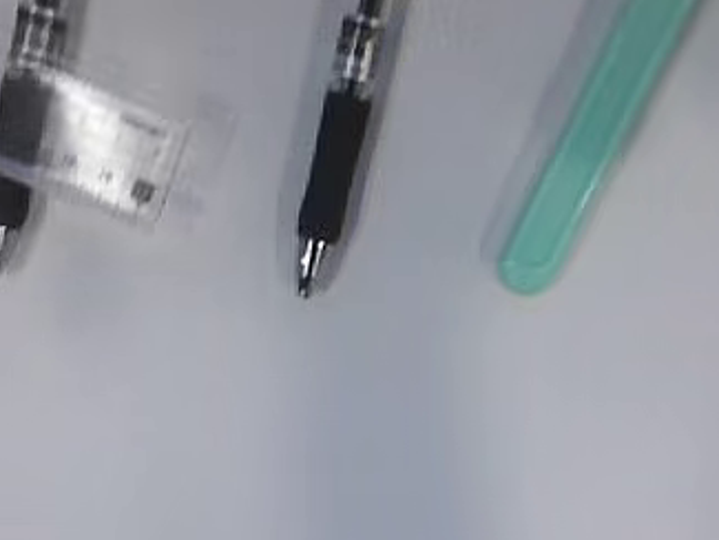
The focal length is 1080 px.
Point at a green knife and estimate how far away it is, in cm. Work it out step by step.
Pixel: (613, 107)
Edges: (584, 79), (645, 109)
Size in pixels = √((645 − 584)² + (109 − 79)²) = 68 px
Physical size ≈ 1.7 cm
Distance from the camera = focal length × physical size / size in pixels = 1080 × 1.7 / 68 = 27.0 cm
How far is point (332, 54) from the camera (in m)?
0.280
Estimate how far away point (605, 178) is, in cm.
28.1
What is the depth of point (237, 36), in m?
0.281
